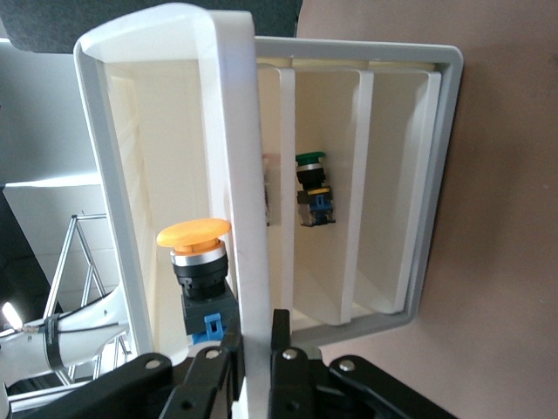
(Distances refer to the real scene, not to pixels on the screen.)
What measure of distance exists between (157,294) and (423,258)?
0.264 m

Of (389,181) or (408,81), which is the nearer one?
(408,81)

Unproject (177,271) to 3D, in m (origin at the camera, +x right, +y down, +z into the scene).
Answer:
(-0.055, 0.031, 0.177)

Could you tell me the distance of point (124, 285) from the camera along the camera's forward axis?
0.856ft

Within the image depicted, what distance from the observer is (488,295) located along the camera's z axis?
0.281 m

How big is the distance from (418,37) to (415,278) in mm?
243

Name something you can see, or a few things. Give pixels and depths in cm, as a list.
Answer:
- open drawer (235,166): 11.7 cm

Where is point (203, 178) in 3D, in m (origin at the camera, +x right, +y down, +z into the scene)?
(-0.072, -0.032, 0.311)

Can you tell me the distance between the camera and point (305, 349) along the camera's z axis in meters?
0.338

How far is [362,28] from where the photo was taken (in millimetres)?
429

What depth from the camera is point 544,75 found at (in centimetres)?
22.3

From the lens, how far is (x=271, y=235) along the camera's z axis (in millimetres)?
321

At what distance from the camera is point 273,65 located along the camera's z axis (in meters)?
0.241

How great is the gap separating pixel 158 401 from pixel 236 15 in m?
0.125

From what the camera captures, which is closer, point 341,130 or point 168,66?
point 168,66

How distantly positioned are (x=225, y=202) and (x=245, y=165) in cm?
8.5

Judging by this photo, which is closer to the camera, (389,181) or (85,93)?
(85,93)

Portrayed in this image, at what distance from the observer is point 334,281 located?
36.0 centimetres
